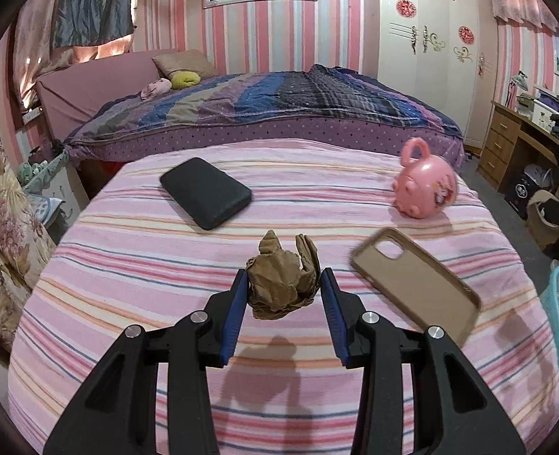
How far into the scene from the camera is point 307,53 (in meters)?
1.993

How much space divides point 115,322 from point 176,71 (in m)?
2.393

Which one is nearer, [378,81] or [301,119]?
[301,119]

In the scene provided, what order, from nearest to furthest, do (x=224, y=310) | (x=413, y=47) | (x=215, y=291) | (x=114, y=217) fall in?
1. (x=224, y=310)
2. (x=215, y=291)
3. (x=114, y=217)
4. (x=413, y=47)

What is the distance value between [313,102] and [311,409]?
2.828ft

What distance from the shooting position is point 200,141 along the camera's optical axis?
802 mm

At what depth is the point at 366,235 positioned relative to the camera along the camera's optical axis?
0.795 feet

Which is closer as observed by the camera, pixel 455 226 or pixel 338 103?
pixel 455 226

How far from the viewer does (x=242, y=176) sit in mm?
323

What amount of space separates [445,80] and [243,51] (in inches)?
89.30

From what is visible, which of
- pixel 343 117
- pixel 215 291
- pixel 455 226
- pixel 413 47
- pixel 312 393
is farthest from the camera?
pixel 413 47

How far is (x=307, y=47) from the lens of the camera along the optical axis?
6.388ft

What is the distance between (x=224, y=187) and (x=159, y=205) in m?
0.100

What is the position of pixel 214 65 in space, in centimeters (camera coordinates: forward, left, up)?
(212.6, 80.3, 193.6)

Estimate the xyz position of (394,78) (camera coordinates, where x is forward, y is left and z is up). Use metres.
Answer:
(1.571, -1.077, 1.388)

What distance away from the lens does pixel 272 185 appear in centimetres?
30.6

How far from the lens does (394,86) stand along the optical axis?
1629 millimetres

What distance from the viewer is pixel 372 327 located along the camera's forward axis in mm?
68

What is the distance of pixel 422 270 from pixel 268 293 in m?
0.180

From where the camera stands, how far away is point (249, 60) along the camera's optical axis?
2.092 metres

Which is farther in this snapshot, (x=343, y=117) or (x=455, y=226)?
(x=343, y=117)

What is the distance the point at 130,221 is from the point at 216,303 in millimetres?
258

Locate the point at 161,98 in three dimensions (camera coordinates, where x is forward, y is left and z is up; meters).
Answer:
(1.075, 0.728, 0.780)
